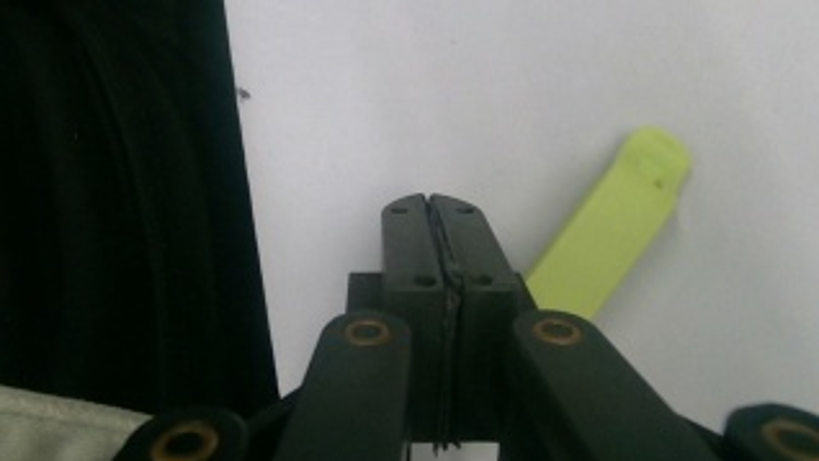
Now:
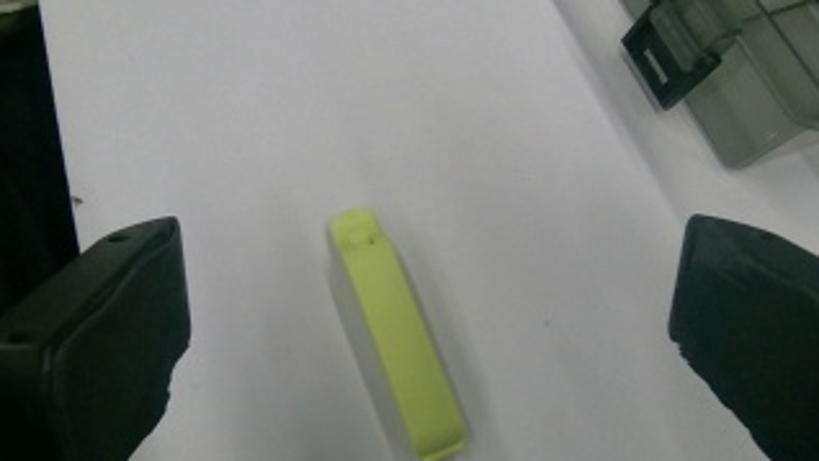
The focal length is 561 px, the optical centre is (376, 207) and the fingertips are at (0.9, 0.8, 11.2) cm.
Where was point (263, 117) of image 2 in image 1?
out of view
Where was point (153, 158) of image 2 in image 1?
[341, 44]
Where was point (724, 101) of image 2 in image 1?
out of view
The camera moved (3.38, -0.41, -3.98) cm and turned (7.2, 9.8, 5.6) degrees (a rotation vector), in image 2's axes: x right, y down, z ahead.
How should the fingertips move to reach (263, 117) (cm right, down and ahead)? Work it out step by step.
In image 1: out of view, so can't triangulate
Depth by eye ≈ 17.1 cm
Right of the camera = (x - centre x) × depth / focal length = (263 - 376) × 17.1 / 561 = -3.4 cm
Down from the camera = (y - centre y) × depth / focal length = (117 - 207) × 17.1 / 561 = -2.7 cm
From the fingertips = (right, down, depth) - fingertips = (-3.4, -2.7, 17.1) - (0.9, 0.8, 11.2) = (-4.3, -3.5, 5.9) cm
If I closed now, would that point be between the fingertips? no
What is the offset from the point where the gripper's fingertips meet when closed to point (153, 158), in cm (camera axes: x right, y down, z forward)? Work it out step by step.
In image 1: (341, 44)
Lens distortion: small
Without the rotation = (341, 44) rotated by (-7.2, -9.8, -5.6) degrees = (233, 124)
Parallax in x = 233 - 153 = 80 px
Pixels from centre = 233 - 376 = -143 px
Depth = (focal length × move right - pixels from centre × move ahead) / parallax = (561 × 3.38 - (-143) × (-3.98)) / 80 = (1896.18 - 569.14) / 80 = 1327.04 / 80 = 16.6 cm
Right of the camera = (x - centre x) × depth / focal length = (153 - 376) × 16.6 / 561 = -6.6 cm
Down from the camera = (y - centre y) × depth / focal length = (158 - 207) × 16.6 / 561 = -1.4 cm
From the fingertips = (right, down, depth) - fingertips = (-6.6, -1.4, 16.6) - (0.9, 0.8, 11.2) = (-7.5, -2.2, 5.4) cm
If I closed now, would that point be between the fingertips? no
